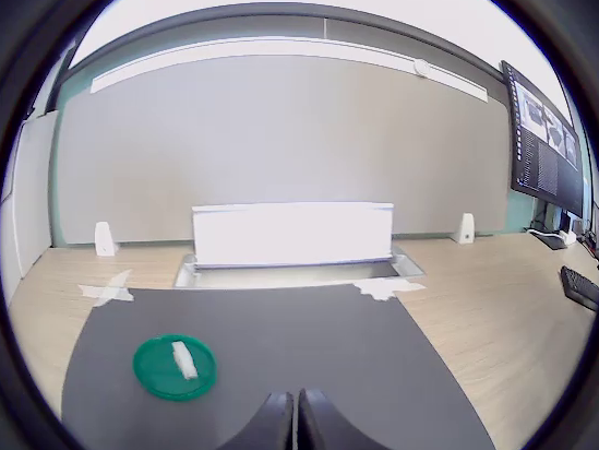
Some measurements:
Q: depth check: the lid at x=156, y=371 vs the point at x=300, y=31, which is farther
A: the point at x=300, y=31
Q: depth check: the point at x=290, y=360 vs the point at x=316, y=3, which is farther
A: the point at x=316, y=3
Q: depth check: the point at x=406, y=157 vs the point at x=474, y=336, which is farther
A: the point at x=406, y=157
Q: Has the point at x=272, y=168 got more than 110 centimeters of space between it and the camera?
A: no
Q: Depth reading at the point at x=478, y=155? No need to be exact.
A: 49 centimeters
